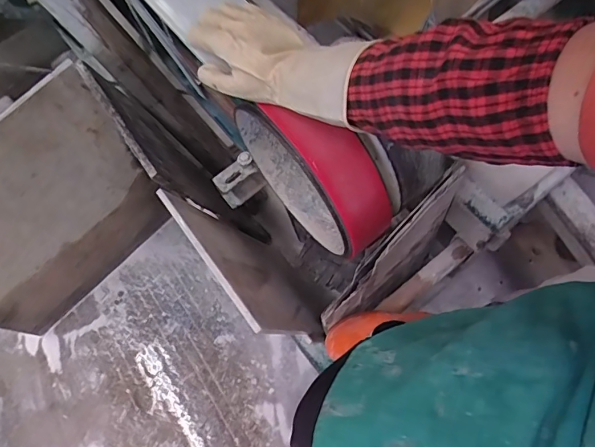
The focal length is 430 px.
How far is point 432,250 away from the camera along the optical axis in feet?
3.316

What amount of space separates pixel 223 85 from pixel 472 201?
1.557 feet

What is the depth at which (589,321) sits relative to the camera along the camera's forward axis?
1.311 ft

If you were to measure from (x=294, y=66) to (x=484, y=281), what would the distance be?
95.1 centimetres

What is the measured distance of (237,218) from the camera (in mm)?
1052

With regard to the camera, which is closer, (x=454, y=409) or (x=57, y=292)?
(x=454, y=409)

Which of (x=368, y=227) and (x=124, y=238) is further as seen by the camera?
(x=124, y=238)

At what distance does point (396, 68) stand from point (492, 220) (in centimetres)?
47.2

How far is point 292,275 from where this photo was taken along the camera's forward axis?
3.755ft

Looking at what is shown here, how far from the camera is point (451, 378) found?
415mm

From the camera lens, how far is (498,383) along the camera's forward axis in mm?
399

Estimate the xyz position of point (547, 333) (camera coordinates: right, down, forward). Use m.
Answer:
(0.239, 0.105, 0.411)

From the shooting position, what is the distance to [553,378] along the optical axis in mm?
385

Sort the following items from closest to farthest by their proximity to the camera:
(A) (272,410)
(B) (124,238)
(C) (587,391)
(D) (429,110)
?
1. (D) (429,110)
2. (C) (587,391)
3. (A) (272,410)
4. (B) (124,238)

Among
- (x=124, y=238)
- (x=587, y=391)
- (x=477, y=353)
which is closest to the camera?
(x=587, y=391)

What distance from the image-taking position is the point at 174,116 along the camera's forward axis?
98.0cm

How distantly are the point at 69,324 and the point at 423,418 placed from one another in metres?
1.126

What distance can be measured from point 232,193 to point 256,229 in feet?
0.966

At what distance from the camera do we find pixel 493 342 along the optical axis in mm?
426

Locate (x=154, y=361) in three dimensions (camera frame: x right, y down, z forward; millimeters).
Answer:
(-390, 376, 1170)

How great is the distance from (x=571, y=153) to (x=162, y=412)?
113.5 cm

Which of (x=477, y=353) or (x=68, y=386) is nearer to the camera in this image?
(x=477, y=353)

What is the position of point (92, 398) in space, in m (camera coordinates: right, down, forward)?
(-0.547, 0.465, 1.146)
